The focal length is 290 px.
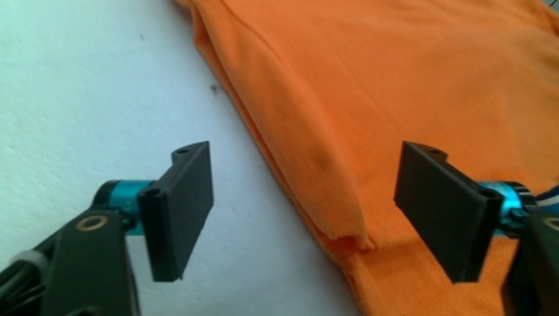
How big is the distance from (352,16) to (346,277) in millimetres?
202

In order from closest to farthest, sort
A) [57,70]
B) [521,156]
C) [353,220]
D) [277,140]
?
[353,220], [277,140], [57,70], [521,156]

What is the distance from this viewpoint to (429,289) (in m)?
0.136

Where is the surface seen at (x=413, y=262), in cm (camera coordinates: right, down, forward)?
(6.5, 5.1, 13.8)

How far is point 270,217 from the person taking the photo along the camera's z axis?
5.27 inches

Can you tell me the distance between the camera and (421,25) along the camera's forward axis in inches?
10.12

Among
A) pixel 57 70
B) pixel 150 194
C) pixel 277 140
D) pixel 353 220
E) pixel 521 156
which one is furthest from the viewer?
pixel 521 156

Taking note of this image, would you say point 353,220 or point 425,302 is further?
point 425,302

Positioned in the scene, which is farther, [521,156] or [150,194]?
[521,156]

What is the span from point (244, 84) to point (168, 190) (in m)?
0.090

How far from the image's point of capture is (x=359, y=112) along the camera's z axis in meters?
0.184

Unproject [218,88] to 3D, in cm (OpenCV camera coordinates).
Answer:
(-3.6, -4.1, 16.7)

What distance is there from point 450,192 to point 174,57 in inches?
6.32

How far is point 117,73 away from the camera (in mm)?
155

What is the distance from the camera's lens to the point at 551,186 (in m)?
0.199

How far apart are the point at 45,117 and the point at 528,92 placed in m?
0.351

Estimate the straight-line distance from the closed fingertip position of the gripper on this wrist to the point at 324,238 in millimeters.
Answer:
36

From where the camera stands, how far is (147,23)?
181 mm

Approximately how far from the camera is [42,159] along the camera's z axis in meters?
0.121

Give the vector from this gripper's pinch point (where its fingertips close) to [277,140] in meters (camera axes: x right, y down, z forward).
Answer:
(-0.011, -0.015, 0.012)

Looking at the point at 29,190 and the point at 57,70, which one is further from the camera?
the point at 57,70

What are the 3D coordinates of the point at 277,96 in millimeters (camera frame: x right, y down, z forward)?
(-1, -29, 135)

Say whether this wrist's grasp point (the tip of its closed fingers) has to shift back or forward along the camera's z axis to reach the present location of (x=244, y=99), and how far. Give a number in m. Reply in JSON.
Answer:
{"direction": "forward", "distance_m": 0.033}

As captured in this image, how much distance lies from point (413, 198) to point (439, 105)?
144mm

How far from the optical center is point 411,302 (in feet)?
0.428

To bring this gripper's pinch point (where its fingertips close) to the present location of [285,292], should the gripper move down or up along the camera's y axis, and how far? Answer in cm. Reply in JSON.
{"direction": "down", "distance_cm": 4.9}

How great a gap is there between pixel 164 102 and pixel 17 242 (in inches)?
3.35
